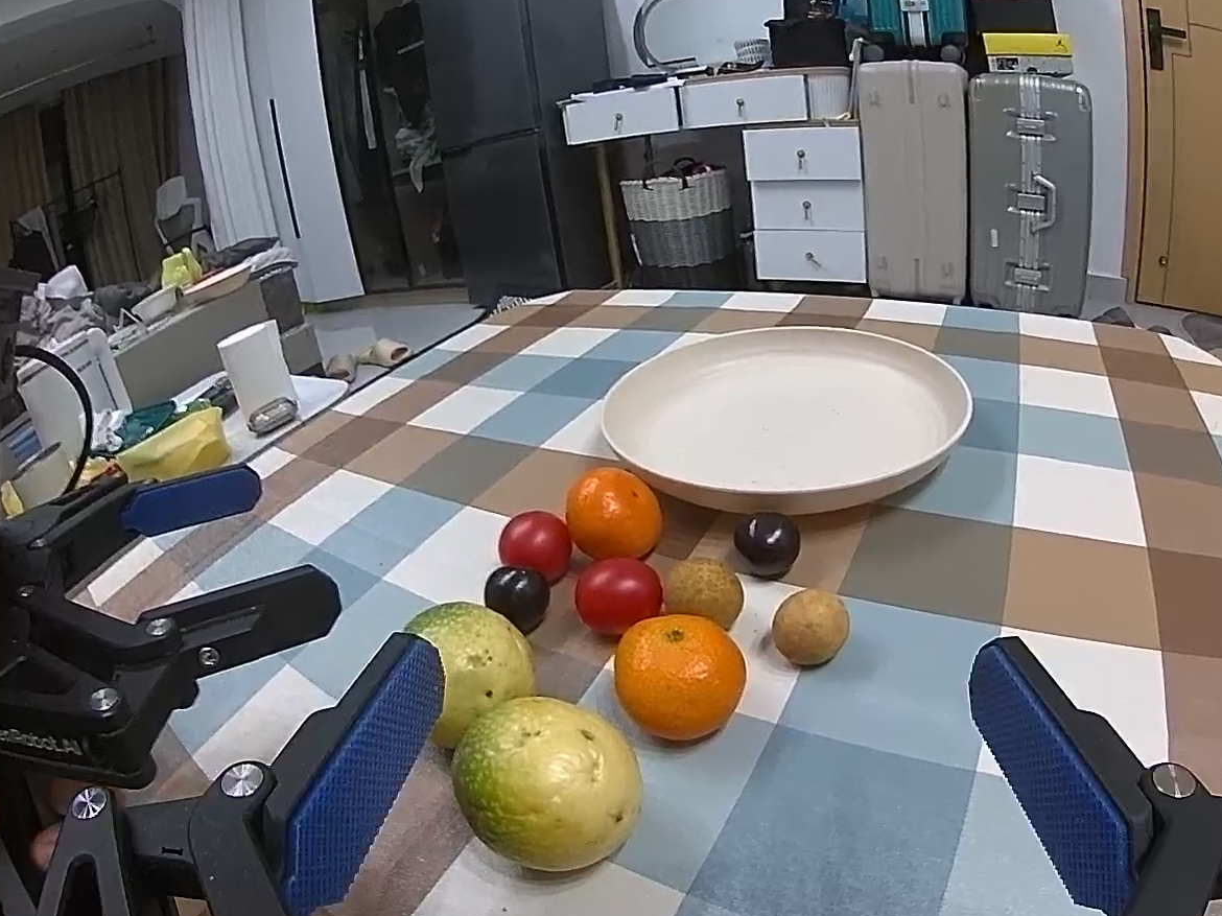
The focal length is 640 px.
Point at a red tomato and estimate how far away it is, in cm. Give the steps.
Location: (615, 594)
Edges: (578, 614), (655, 572)
Apparent size = sqrt((655 - 578)**2 + (614 - 572)**2) = 88 px
Actual size ~ 3.2 cm
Distance = focal length * actual size / apparent size = 640 * 3.2 / 88 = 23.3 cm
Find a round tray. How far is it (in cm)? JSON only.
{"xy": [783, 420], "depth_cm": 36.3}
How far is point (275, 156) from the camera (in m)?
2.611
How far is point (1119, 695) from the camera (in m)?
0.177
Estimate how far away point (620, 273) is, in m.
2.320
